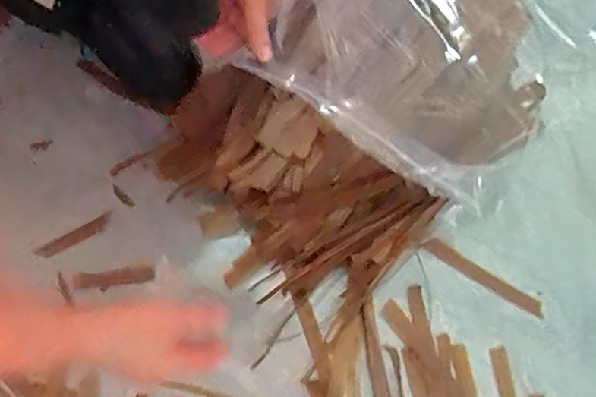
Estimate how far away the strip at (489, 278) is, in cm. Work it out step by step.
Edges: (424, 240), (542, 314)
Physical size ≈ 15.3 cm
Apparent size = √((542 - 424)² + (314 - 240)²) = 139 px
Focal length ≈ 470 px
Depth = focal length × physical size / apparent size = 470 × 15.3 / 139 = 51.7 cm
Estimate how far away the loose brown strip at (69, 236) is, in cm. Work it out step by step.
Edges: (36, 255), (111, 216)
Physical size ≈ 9.4 cm
Apparent size = √((111 - 36)² + (255 - 216)²) = 85 px
Depth = focal length × physical size / apparent size = 470 × 9.4 / 85 = 52.0 cm
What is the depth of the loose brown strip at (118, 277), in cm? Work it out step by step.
Edges: (73, 285), (155, 273)
Physical size ≈ 9.1 cm
Apparent size = √((155 - 73)² + (285 - 273)²) = 83 px
Depth = focal length × physical size / apparent size = 470 × 9.1 / 83 = 51.5 cm
